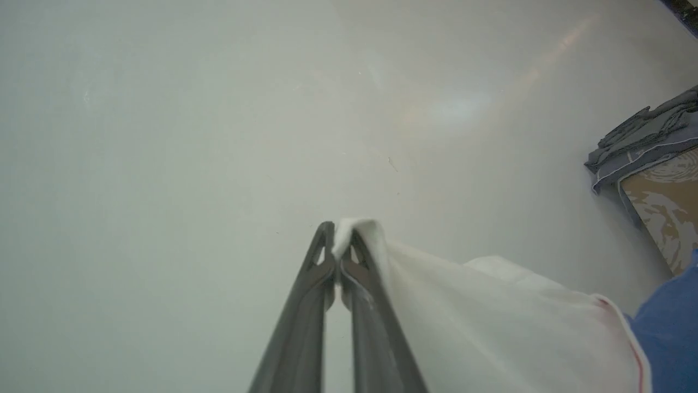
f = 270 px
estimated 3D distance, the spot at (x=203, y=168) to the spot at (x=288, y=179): 16 centimeters
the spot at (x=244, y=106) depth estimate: 59 centimeters
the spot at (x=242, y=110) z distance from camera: 58 centimeters
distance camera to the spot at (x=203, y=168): 52 centimeters
